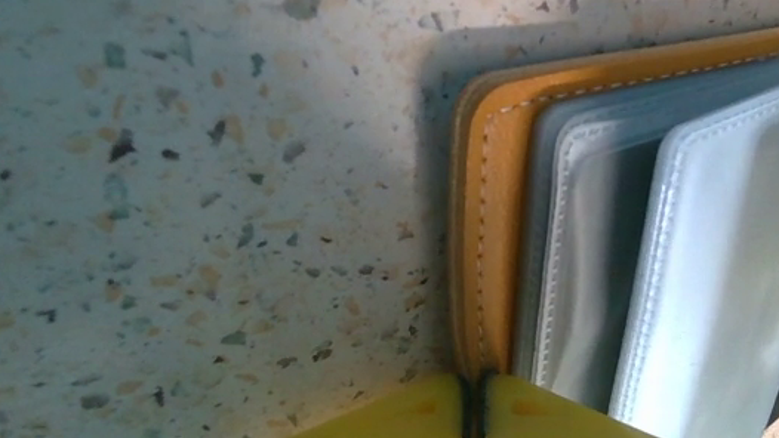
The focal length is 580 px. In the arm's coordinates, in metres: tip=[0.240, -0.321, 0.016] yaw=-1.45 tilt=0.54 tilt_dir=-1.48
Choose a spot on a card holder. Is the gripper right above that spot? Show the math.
Card holder: pixel (751, 173)
Going straight down, the gripper lands at: (459, 385)
Error right in the picture ≈ 0.036 m
Error up in the picture ≈ 0.039 m
Picture right, in the arm's axes = (cos(yaw), sin(yaw)) = (cos(-1.45), sin(-1.45)) = (0.121, -0.993)
Picture up, in the arm's axes = (-sin(yaw), cos(yaw)) = (0.993, 0.121)
Move = error right * picture right + error up * picture up = 0.036 * (0.121, -0.993) + 0.039 * (0.993, 0.121) = (0.043, -0.031) m
Goal = tip + move = (0.240, -0.321) + (0.043, -0.031) = (0.283, -0.352) m
Length of the move = sqrt(0.043^2 + (-0.031)^2) = 0.053 m
Lined up (within 0.02 m)? 0.053 >= 0.02, so no
